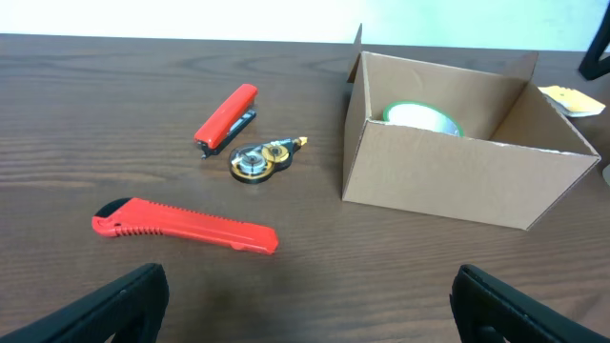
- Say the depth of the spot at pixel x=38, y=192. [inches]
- 10.7in.
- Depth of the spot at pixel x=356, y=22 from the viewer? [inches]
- 23.4in.
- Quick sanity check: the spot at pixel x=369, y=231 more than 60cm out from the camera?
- No.
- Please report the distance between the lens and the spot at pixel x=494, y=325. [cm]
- 7.5cm.
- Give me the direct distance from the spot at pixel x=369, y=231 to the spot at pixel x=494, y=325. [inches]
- 8.3in.
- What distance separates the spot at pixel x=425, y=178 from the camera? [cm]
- 26.2cm.
